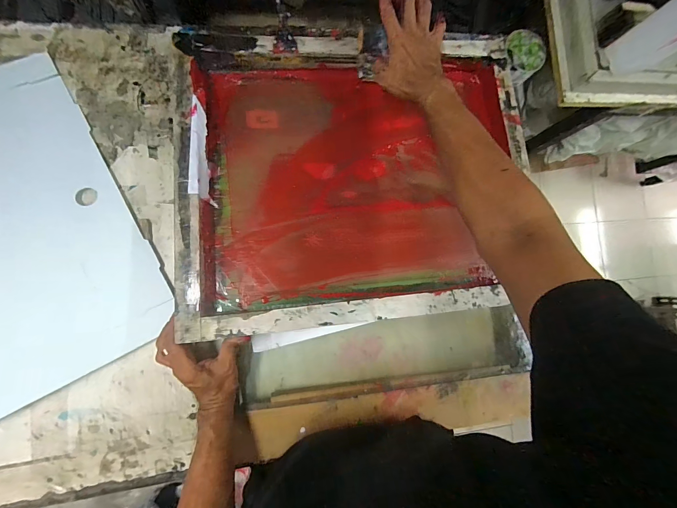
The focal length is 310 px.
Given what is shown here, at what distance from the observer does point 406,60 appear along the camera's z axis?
0.429 metres

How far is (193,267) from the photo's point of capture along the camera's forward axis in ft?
1.345

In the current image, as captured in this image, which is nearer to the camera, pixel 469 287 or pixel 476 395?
pixel 469 287

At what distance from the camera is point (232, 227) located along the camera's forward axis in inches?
18.35

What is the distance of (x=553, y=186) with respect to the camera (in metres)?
1.559

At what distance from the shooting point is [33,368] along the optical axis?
33.82 inches

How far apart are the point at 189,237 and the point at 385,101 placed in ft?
1.307

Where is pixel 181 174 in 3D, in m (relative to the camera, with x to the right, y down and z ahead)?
(-0.216, -0.109, 0.424)

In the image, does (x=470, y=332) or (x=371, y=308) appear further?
(x=470, y=332)

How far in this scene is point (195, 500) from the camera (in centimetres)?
35.3

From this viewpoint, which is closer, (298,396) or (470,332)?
(298,396)

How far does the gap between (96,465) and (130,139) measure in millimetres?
489

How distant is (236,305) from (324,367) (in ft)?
0.656

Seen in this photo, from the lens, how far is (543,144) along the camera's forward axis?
922 millimetres

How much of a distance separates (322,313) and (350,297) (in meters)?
0.063

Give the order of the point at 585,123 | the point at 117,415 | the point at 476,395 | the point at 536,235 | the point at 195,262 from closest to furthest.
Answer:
1. the point at 536,235
2. the point at 195,262
3. the point at 117,415
4. the point at 476,395
5. the point at 585,123

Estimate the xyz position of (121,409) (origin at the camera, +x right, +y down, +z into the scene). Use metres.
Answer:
(-0.320, 0.229, 0.454)

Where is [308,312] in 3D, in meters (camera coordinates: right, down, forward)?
(-0.041, 0.080, 0.422)

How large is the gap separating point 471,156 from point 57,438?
0.681 meters

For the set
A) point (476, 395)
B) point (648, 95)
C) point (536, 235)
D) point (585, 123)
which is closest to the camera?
point (536, 235)

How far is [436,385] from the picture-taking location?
21.01 inches

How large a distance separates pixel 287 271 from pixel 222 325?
4.69 inches

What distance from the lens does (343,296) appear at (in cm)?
46.9
